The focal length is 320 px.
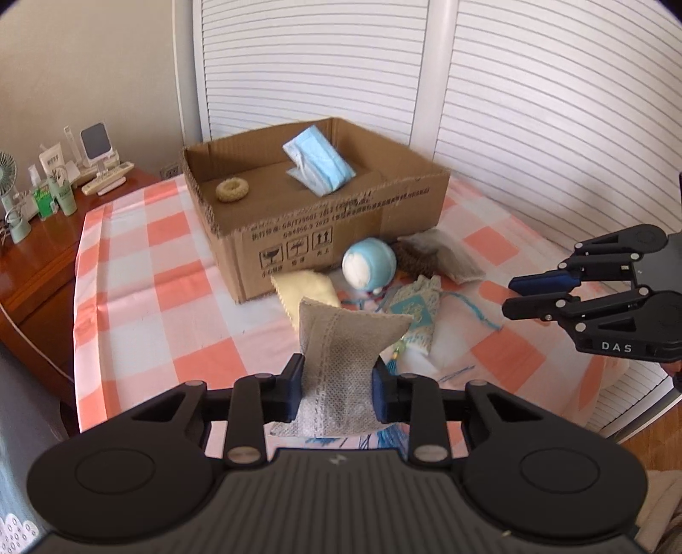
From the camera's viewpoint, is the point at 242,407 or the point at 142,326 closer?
the point at 242,407

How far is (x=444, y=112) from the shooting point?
1.565 feet

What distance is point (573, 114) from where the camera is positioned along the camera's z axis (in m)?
0.338

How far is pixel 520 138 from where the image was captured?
0.424 meters

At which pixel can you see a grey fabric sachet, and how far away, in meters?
[337,362], 0.139 meters

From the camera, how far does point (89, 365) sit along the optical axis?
21.5cm

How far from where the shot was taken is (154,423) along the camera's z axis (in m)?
0.064

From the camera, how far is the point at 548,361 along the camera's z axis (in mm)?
236

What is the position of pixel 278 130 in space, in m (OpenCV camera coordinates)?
(-0.087, -0.234, 0.430)

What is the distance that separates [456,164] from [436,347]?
0.414 metres

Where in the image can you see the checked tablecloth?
(128, 264)

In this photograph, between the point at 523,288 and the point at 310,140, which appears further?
the point at 310,140

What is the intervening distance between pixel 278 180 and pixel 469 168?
344mm

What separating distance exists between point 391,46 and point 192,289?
1.826 feet

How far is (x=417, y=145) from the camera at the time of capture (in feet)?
1.786

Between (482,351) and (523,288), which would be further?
(482,351)

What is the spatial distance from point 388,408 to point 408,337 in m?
0.151

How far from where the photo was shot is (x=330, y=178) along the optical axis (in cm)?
37.8

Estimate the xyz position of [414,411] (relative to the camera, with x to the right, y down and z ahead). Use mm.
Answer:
(21, 34, 79)
